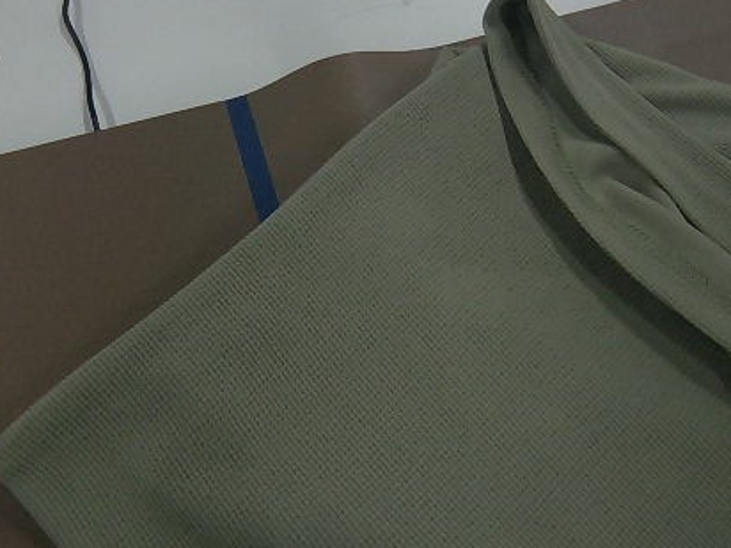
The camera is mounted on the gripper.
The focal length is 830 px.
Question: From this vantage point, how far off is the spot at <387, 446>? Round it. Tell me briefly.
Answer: From where the picture was taken, the spot at <387, 446> is about 30 cm away.

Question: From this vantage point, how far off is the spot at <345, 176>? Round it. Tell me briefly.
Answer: From where the picture was taken, the spot at <345, 176> is about 35 cm away.

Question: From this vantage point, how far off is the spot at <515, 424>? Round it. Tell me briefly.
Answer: From where the picture was taken, the spot at <515, 424> is about 31 cm away.

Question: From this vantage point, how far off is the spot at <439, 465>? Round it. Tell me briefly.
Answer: From where the picture was taken, the spot at <439, 465> is about 30 cm away.

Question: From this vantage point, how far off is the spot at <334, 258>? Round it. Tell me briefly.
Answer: From where the picture was taken, the spot at <334, 258> is about 34 cm away.

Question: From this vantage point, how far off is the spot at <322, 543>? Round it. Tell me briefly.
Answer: From where the picture was taken, the spot at <322, 543> is about 29 cm away.

